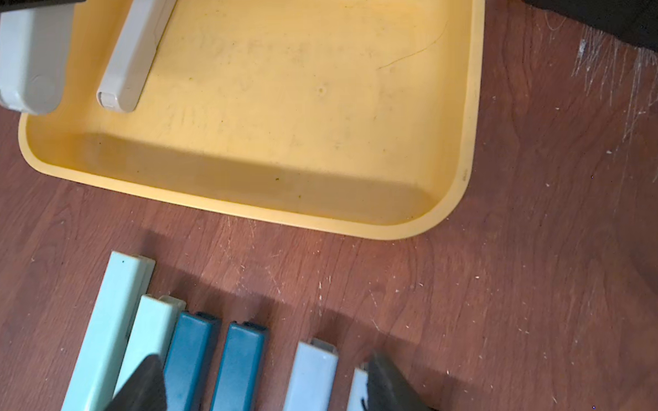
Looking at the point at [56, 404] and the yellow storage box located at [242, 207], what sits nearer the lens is the yellow storage box located at [242, 207].
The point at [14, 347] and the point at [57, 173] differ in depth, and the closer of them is the point at [57, 173].
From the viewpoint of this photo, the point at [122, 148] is 334 mm away.
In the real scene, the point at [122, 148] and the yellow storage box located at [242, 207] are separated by 179 mm, point to point.
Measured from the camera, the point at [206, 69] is 343 mm away.
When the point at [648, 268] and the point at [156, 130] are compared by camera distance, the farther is the point at [156, 130].
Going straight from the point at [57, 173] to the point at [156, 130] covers 97 mm.
